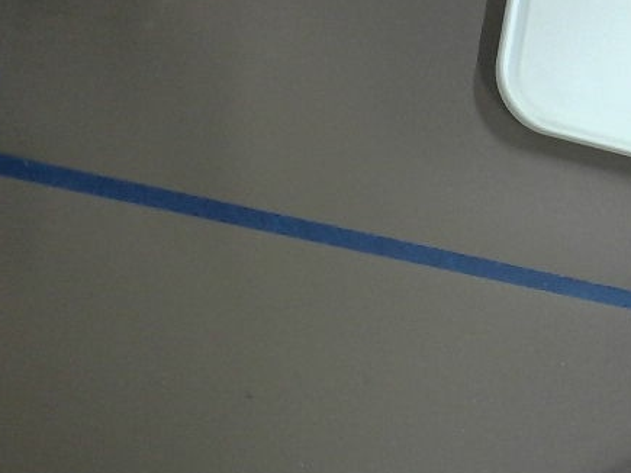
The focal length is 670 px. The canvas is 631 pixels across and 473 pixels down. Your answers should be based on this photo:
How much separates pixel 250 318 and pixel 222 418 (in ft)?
0.159

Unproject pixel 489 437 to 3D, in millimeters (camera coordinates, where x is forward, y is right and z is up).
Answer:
(332, 88, -101)

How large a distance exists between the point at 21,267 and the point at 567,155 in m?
0.276

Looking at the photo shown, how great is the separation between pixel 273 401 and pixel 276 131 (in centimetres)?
13.1

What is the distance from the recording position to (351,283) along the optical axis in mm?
333

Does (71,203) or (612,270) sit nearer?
(71,203)

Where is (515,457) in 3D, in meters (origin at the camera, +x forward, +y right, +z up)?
(0.332, 0.101, -0.112)

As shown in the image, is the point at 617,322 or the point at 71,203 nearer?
the point at 71,203

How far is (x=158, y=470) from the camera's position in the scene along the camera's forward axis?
0.315 m

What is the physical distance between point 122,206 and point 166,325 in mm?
59

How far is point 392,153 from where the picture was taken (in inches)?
13.44

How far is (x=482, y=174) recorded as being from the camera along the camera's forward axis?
345 mm

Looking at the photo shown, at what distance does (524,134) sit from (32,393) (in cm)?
27.0

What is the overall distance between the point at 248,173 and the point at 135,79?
0.069 meters

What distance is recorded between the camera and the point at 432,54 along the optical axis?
13.73 inches

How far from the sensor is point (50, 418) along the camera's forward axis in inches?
12.30

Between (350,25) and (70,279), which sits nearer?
(70,279)

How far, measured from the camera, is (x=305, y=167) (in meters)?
0.336

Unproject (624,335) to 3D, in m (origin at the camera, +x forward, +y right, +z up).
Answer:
(0.344, 0.163, -0.053)

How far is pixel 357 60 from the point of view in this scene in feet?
1.129

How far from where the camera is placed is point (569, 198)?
1.146 feet
